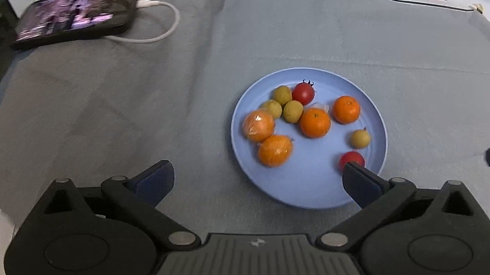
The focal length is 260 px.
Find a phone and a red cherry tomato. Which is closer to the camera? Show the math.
Phone: at (99, 11), depth ≈ 21.6 cm
Red cherry tomato: at (303, 93), depth ≈ 34.3 cm
Compare the depths: 21.6 < 34.3
Closer: phone
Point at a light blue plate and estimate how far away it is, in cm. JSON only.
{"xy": [306, 181], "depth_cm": 29.4}
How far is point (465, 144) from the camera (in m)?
0.324
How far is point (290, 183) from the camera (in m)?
0.292
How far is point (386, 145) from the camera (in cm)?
29.8
